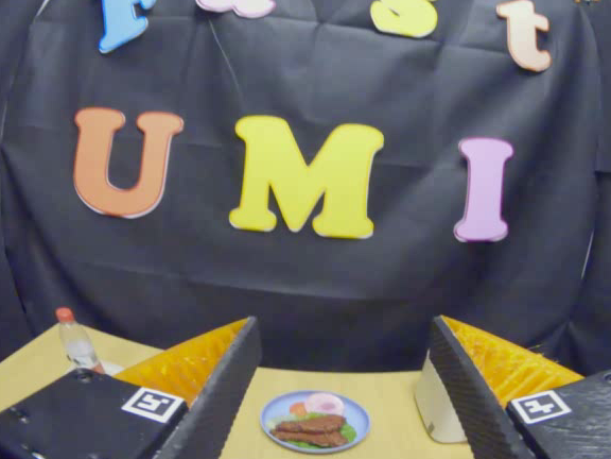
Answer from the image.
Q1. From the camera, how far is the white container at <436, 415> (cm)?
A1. Somewhere near 51.8 cm.

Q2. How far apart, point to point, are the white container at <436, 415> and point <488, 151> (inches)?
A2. 29.0 in

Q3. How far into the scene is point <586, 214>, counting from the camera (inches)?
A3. The depth is 30.2 in.

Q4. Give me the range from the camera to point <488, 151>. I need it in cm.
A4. Somewhere near 77.5 cm.

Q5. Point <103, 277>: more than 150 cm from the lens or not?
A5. no

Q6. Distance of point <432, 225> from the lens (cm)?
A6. I'd estimate 80.6 cm.

